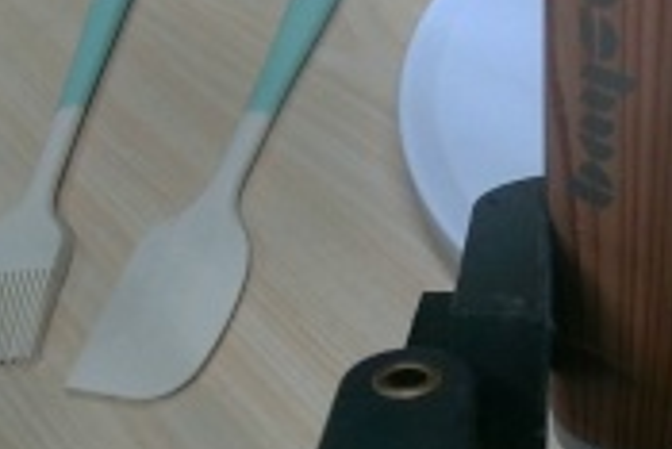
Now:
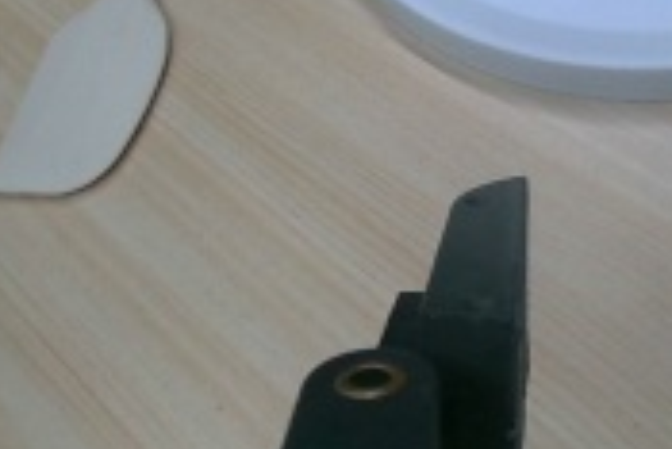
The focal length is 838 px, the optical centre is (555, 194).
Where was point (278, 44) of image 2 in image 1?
[349, 273]
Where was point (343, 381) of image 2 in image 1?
on the gripper
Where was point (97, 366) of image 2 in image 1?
out of view
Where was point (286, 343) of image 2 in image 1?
out of view
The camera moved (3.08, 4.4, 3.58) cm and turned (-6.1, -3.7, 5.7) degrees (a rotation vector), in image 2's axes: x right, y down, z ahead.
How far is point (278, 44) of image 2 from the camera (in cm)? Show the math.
Same point in image 1: (349, 273)
Lens distortion: small
With the camera's turn undone = (349, 273) rotated by (6.1, 3.7, -5.7) degrees = (411, 200)
Parallax in y = 200 - 44 = 156 px
Pixels from centre = 200 - 194 = 6 px
Depth = (focal length * move down - pixels from centre * move ahead) / parallax = (838 * 4.4 - 6 * 3.58) / 156 = (3687.2 - 21.48) / 156 = 3665.72 / 156 = 23.5 cm
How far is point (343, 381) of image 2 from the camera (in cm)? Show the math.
Same point in image 1: it moves with the camera, so can't triangulate
Depth: about 7.1 cm
